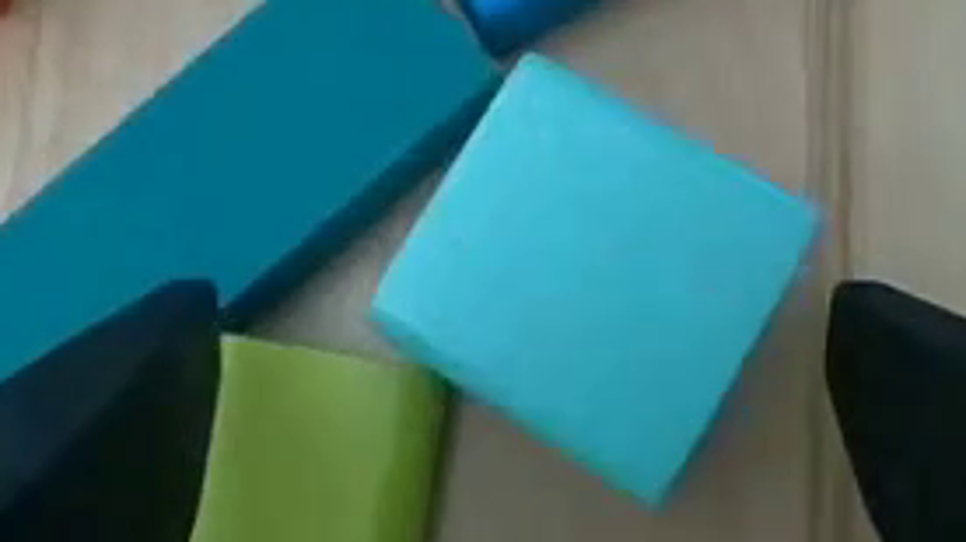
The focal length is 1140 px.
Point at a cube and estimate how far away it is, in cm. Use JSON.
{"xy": [593, 271], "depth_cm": 9.9}
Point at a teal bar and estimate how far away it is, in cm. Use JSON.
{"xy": [190, 225], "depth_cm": 12.1}
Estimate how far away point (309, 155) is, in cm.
12.0
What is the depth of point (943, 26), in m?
0.13
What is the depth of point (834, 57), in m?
0.13
